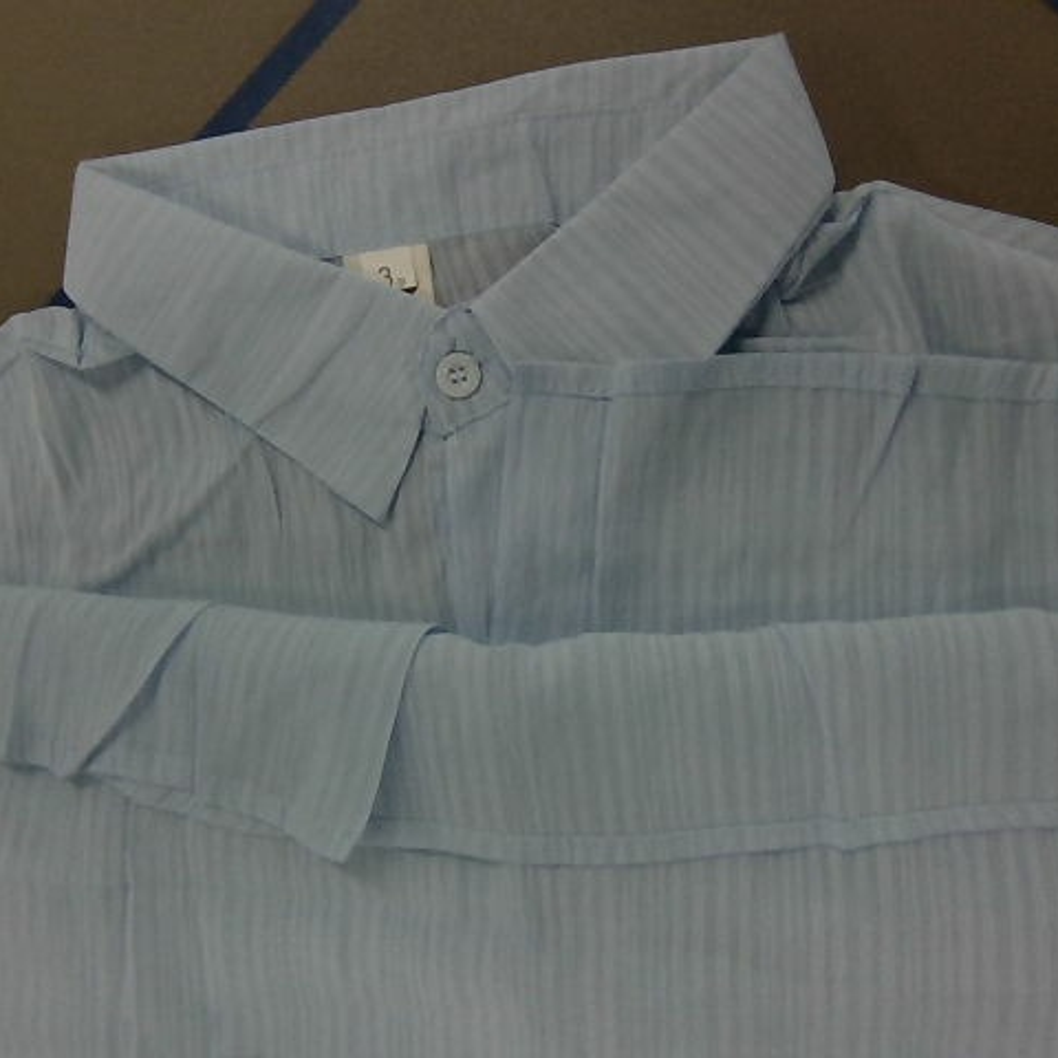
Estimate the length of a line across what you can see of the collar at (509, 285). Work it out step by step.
Real size ≈ 19.2 cm
Endpoints: (146, 358), (812, 225)
Apparent size = sqrt((812 - 146)^2 + (358 - 225)^2) = 679 px
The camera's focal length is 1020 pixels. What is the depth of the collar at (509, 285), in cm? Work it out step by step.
Distance = focal length * real size / apparent size = 1020 * 19.2 / 679 = 28.8 cm
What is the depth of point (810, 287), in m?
0.270
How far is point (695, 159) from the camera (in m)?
0.272
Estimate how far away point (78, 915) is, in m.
0.309
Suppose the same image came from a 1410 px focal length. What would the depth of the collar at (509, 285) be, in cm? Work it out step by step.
Distance = focal length * real size / apparent size = 1410 * 19.2 / 679 = 39.9 cm
